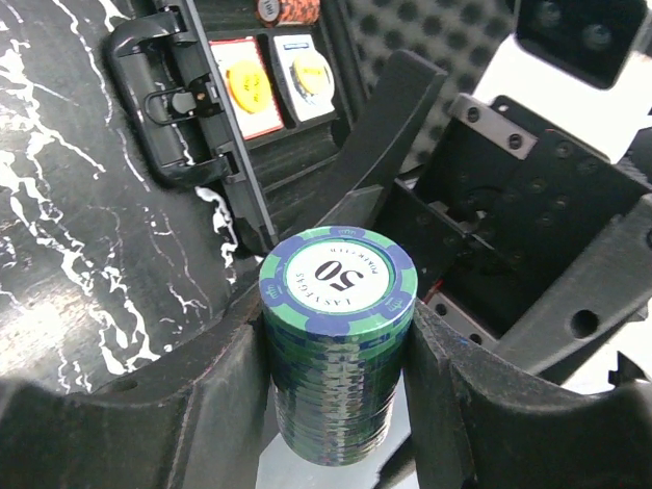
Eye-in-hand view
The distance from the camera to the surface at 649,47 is 13 centimetres.
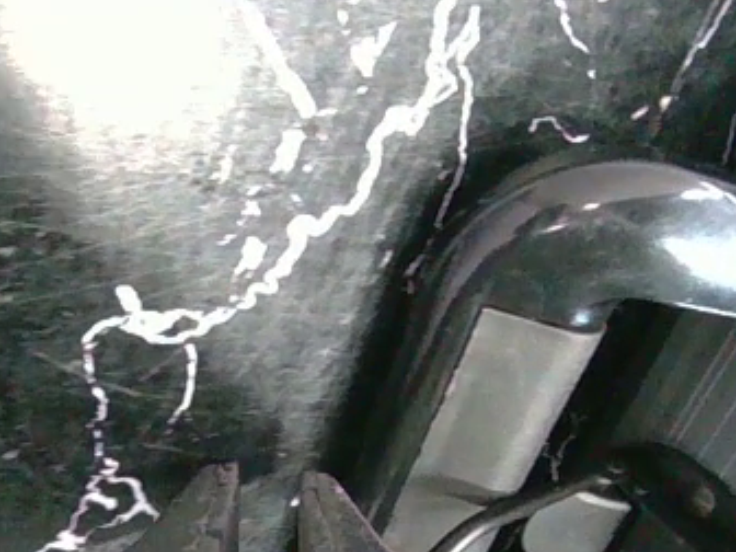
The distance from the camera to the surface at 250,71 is 11 centimetres.
